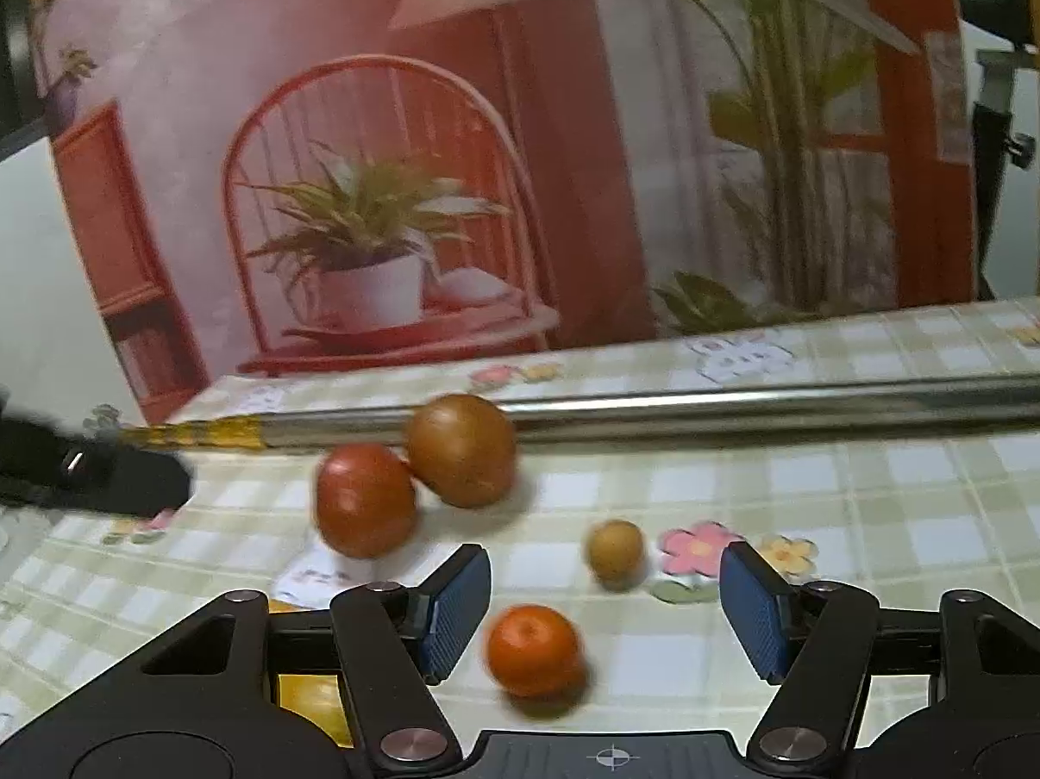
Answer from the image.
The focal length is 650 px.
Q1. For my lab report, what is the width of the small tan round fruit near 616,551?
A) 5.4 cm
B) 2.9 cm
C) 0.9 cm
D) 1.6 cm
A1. B)

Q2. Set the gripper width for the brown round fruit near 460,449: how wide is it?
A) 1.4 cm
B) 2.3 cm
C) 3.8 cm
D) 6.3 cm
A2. D)

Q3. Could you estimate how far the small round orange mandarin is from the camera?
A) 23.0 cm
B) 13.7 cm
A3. A)

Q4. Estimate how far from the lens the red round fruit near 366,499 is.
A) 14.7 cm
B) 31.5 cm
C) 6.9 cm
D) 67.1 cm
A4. B)

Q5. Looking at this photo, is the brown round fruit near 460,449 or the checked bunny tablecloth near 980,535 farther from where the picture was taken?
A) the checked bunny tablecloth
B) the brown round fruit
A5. B)

